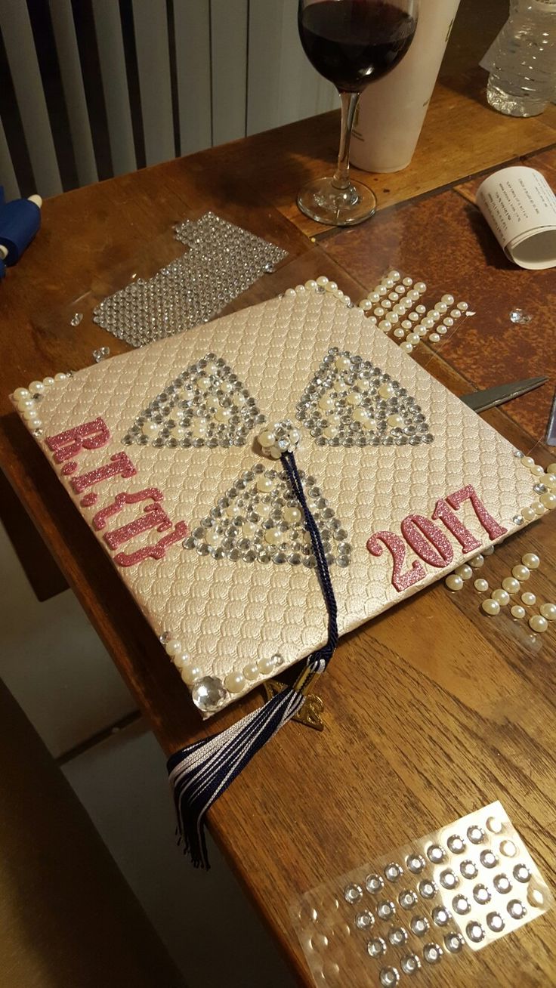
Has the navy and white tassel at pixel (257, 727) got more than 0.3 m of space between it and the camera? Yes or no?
yes

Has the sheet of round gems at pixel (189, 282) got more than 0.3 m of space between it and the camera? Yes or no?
yes

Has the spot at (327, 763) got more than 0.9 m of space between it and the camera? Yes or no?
no

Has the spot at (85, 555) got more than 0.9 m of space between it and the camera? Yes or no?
no

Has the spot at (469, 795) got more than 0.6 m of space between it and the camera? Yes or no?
no

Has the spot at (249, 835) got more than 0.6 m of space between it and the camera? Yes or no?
no

